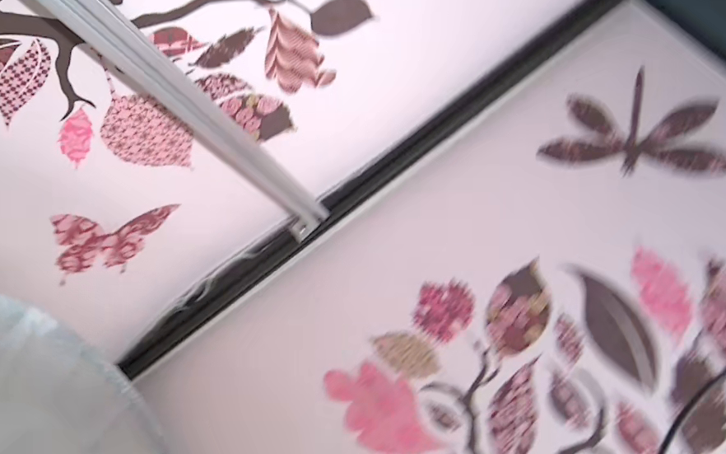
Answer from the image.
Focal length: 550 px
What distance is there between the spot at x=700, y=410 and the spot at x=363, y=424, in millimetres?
About 391 millimetres.

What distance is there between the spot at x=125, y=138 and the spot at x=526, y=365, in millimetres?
About 589 millimetres.

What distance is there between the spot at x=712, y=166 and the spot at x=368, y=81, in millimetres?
About 441 millimetres.

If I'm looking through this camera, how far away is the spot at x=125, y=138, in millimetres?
About 549 millimetres.

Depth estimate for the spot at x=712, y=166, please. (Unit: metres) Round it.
About 0.83 metres.

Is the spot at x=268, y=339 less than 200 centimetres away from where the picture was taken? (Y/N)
Y.

